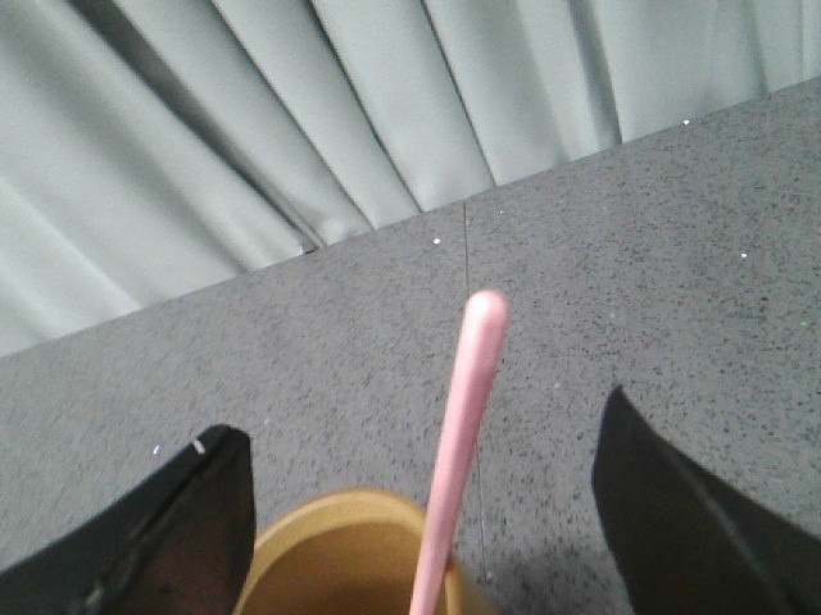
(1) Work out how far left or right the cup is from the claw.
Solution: 1.0 inches left
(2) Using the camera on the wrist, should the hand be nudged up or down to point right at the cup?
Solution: Down
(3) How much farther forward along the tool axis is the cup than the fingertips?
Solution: 2.8 inches
